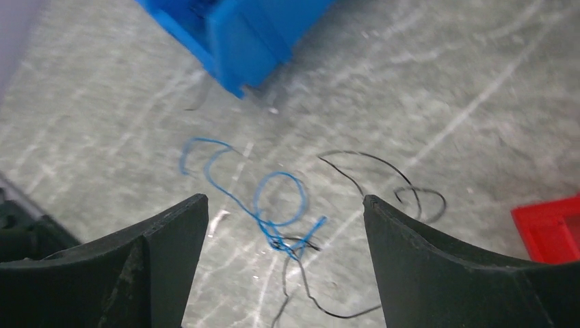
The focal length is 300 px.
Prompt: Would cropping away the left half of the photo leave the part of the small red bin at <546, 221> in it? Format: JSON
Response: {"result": "yes"}

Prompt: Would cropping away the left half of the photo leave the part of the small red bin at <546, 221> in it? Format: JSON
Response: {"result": "yes"}

